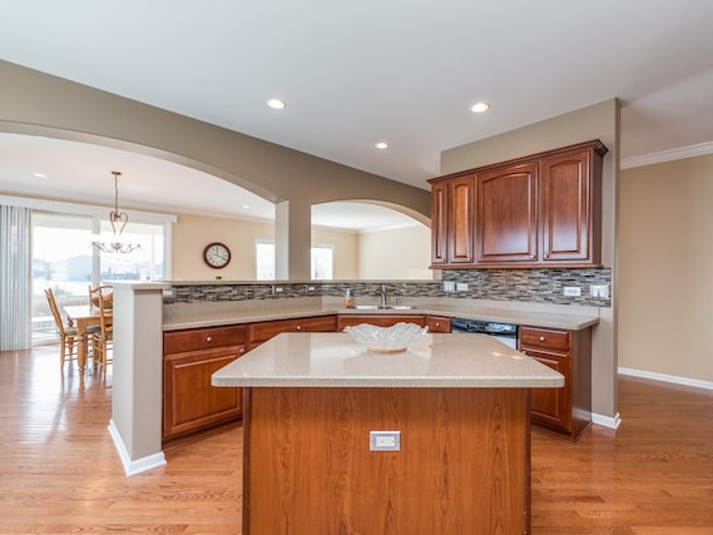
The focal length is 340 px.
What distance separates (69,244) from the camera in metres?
6.21

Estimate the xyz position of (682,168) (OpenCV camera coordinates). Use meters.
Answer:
(3.63, -1.10, 3.60)

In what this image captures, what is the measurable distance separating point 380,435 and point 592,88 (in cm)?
289

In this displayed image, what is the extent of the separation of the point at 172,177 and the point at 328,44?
3790 millimetres

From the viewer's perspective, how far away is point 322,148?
3.92 meters

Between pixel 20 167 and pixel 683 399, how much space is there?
815cm

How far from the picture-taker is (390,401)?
1271 mm

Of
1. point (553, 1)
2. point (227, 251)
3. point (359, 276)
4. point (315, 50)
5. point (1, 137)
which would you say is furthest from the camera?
point (359, 276)

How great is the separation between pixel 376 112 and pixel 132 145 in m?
2.08

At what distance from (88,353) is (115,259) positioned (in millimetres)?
2408

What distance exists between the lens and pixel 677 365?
11.8 feet

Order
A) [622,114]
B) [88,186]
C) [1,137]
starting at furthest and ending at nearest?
[88,186]
[1,137]
[622,114]

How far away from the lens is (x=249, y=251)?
851 cm

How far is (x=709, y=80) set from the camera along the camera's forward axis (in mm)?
2357

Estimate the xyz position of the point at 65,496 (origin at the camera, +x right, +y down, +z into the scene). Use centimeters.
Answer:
(-160, 127, 196)

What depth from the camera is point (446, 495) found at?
49.3 inches

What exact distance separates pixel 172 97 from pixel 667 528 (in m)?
4.19

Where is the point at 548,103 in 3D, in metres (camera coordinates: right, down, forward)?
(1.60, -1.36, 2.75)

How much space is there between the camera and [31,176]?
5073 mm

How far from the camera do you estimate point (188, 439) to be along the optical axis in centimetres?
251

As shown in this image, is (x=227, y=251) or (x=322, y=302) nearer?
(x=322, y=302)

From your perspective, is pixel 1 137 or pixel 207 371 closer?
pixel 207 371

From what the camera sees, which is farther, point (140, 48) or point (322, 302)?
point (322, 302)
